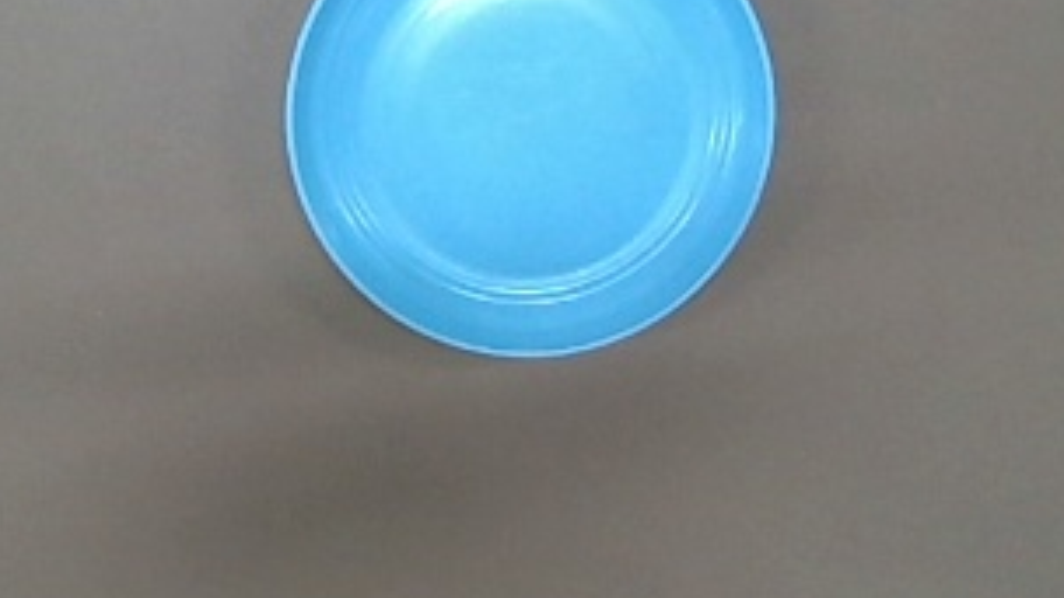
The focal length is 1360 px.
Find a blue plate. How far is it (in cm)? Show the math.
Pixel: (530, 96)
Edges: (288, 113), (775, 113)
Span in pixels = 775 − 288 = 487 px
Actual span ≈ 19.8 cm
Distance from the camera = focal length × actual span / span in pixels = 1360 × 19.8 / 487 = 55.3 cm
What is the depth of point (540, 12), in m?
0.560
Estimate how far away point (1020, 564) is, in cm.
60.5
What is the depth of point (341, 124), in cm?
55.8
